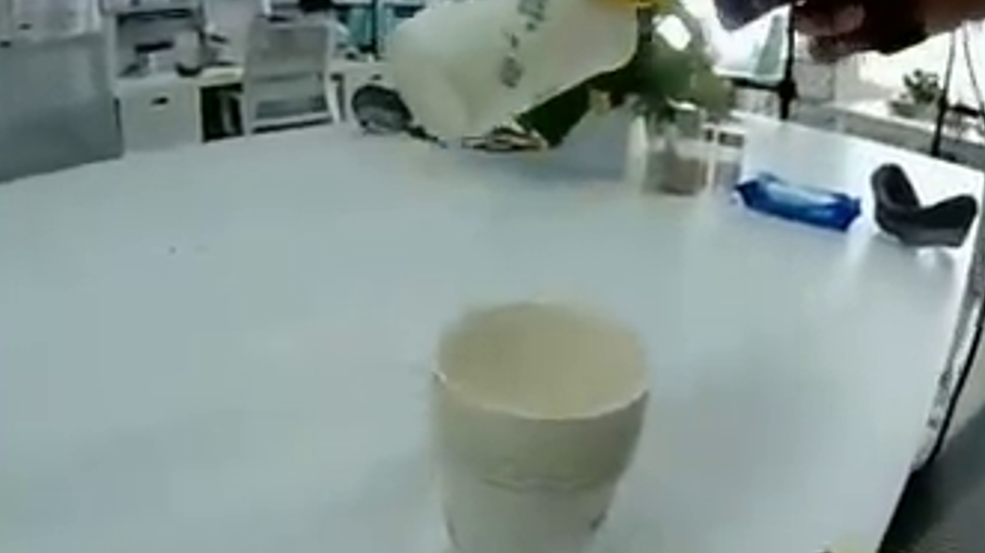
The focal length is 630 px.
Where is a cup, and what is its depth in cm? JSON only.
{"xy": [537, 382], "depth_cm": 21.4}
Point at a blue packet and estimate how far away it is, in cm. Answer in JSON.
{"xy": [763, 191], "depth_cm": 78.7}
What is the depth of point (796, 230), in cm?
71.5
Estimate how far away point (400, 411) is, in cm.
35.8
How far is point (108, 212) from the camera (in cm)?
70.9
